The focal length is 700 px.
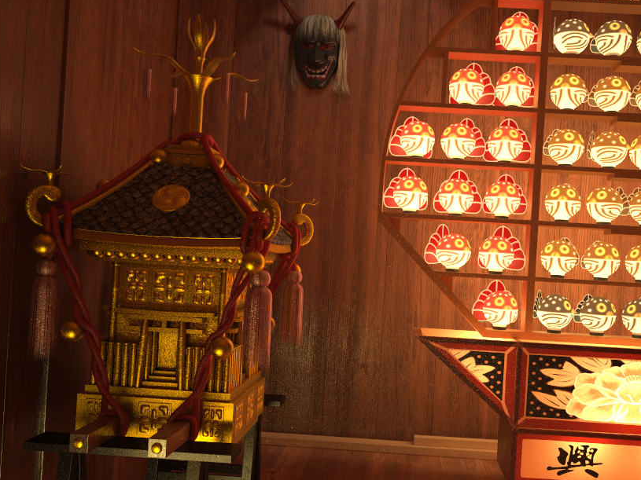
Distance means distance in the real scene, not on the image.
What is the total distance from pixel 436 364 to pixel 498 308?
2.42ft

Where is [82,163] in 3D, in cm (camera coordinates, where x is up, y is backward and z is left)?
(21, -195, 63)

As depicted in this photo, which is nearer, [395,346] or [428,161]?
[428,161]

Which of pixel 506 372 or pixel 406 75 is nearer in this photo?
pixel 506 372

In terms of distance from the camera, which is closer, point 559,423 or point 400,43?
point 559,423

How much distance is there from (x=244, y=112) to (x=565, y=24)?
1.44m

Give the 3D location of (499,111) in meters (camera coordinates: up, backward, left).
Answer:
(0.51, -2.70, -0.70)

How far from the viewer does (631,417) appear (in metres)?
2.47

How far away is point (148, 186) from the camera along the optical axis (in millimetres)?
1785

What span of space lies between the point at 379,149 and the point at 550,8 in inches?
40.8

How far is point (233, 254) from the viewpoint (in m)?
1.69

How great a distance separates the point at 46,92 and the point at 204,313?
0.66 meters

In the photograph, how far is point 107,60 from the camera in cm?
209

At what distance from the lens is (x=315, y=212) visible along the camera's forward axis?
11.1ft

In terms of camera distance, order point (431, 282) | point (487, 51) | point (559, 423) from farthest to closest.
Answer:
point (431, 282), point (487, 51), point (559, 423)

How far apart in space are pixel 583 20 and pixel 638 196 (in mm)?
1088

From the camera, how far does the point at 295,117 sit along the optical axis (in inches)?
135

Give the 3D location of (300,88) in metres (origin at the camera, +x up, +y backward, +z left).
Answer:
(0.73, -3.39, 0.09)

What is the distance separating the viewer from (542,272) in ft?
10.7

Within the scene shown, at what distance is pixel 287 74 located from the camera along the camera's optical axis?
11.3ft

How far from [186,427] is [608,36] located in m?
2.14

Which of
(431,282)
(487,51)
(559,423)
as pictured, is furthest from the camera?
(431,282)

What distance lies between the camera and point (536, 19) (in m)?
3.29
